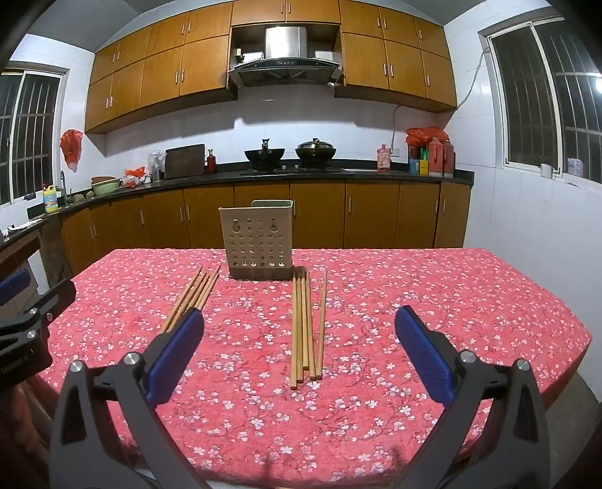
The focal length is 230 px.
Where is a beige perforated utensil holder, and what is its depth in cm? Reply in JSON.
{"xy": [258, 233], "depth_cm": 41.5}
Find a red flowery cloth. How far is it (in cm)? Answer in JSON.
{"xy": [233, 415], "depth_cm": 17.8}
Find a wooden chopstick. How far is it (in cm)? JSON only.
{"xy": [172, 315], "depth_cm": 31.9}
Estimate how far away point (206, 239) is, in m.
1.591
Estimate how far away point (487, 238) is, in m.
1.415
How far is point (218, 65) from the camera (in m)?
1.317
